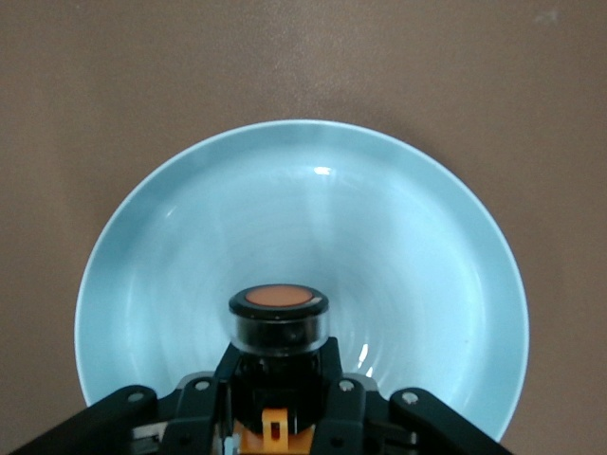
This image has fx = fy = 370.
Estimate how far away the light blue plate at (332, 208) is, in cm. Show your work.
True span ≈ 17.2 cm
Opposite edges: (92, 252), (523, 289)
Span in pixels = √((523 - 92)² + (289 - 252)²) = 433 px
Distance from the camera = focal length × true span / span in pixels = 370 × 17.2 / 433 = 14.7 cm
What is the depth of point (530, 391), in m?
0.18
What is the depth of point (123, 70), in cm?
15.3
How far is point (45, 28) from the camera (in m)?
0.15
